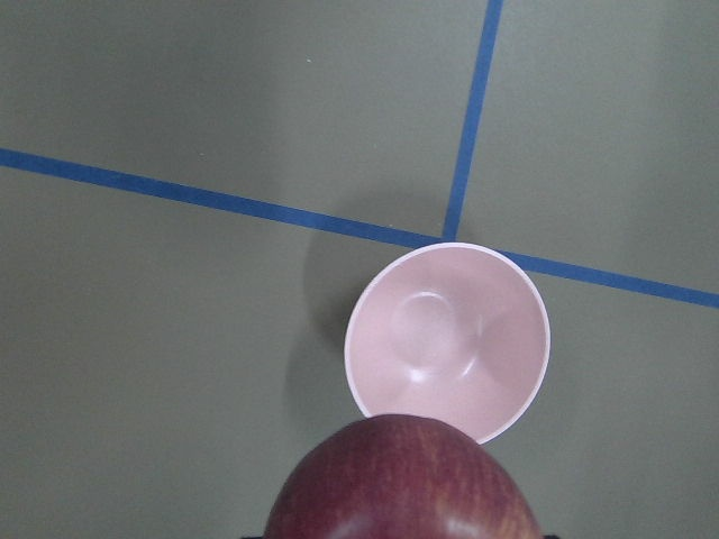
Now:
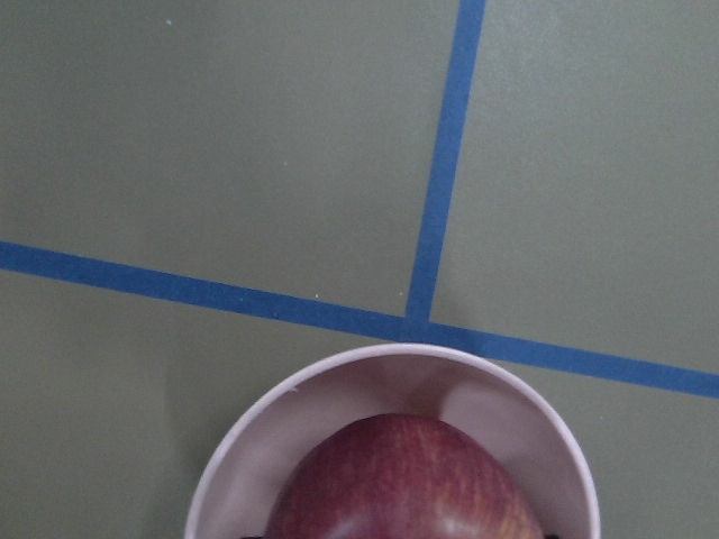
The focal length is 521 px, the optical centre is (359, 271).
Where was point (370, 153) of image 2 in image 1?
[421, 139]
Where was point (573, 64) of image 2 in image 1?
[540, 86]
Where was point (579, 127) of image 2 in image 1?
[543, 124]
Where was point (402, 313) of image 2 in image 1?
[439, 235]
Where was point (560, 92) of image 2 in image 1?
[532, 103]
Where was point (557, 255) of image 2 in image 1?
[529, 201]
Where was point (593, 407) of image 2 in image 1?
[549, 291]
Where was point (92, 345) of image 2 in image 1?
[261, 253]
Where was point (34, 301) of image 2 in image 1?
[227, 227]
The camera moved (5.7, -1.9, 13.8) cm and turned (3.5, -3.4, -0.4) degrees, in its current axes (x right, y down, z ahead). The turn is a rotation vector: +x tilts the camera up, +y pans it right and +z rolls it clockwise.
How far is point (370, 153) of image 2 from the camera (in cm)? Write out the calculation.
In image 1: (421, 139)
Lens distortion: small
With the camera's turn undone = (421, 139) rotated by (-3.5, 3.4, 0.4) degrees = (452, 172)
Shift in x = 452 - 370 = 82 px
Pixels from centre = 452 - 359 = 93 px
Depth = (focal length * move right - pixels from centre * move ahead) / shift = (521 * 5.7 - 93 * 13.8) / 82 = (2969.7 - 1283.4) / 82 = 1686.3 / 82 = 20.6 cm
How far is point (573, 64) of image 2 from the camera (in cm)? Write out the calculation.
In image 1: (540, 86)
Lens distortion: small
With the camera's turn undone = (540, 86) rotated by (-3.5, 3.4, 0.4) degrees = (573, 119)
Shift in y = 119 - 64 = 55 px
Pixels from centre = 119 - 271 = -152 px
Depth = (focal length * move down - pixels from centre * move ahead) / shift = (521 * (-1.9) - (-152) * 13.8) / 55 = (-989.9 - (-2097.6)) / 55 = 1107.7 / 55 = 20.1 cm
